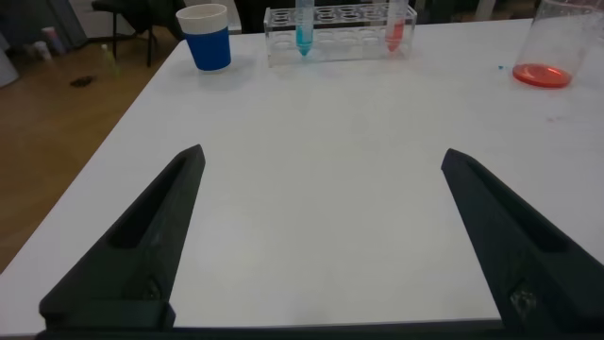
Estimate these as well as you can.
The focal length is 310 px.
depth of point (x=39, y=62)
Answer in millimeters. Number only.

2438

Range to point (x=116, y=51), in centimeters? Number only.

254.2

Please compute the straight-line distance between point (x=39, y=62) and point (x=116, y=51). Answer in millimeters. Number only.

591

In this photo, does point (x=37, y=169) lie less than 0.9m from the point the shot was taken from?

No.

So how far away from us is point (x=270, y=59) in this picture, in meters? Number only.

0.509

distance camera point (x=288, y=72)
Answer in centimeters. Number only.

49.5

